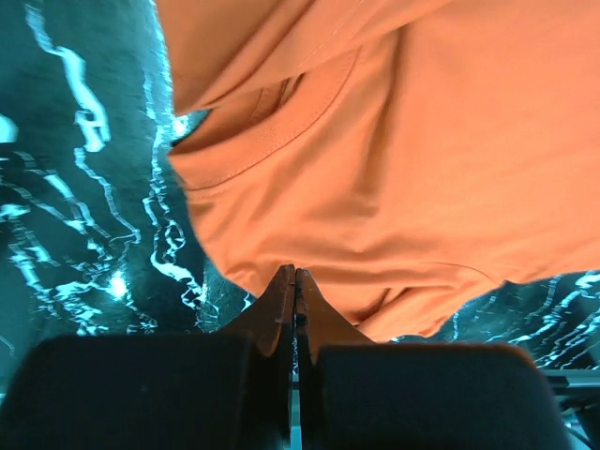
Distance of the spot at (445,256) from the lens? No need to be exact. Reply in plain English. Its depth is about 27cm.
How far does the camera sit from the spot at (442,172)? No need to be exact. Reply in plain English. I'd say 21cm.
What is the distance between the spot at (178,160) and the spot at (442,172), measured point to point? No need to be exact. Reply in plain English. ~15cm
